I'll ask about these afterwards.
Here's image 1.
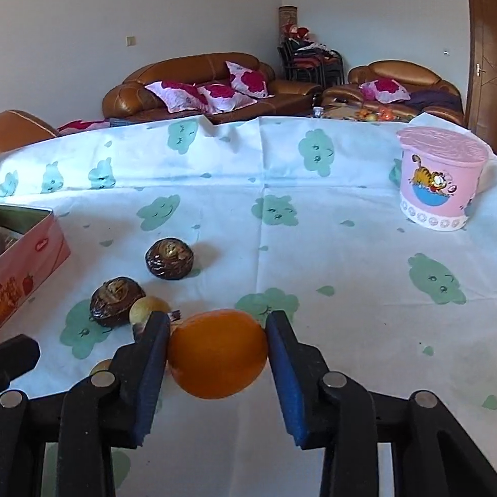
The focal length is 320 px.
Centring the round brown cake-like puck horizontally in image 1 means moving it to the right.
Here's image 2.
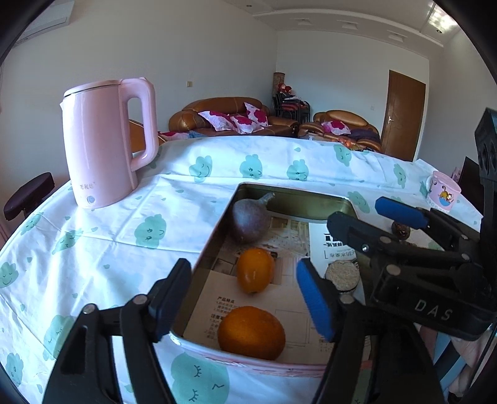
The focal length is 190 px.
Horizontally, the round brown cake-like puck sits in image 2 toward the right.
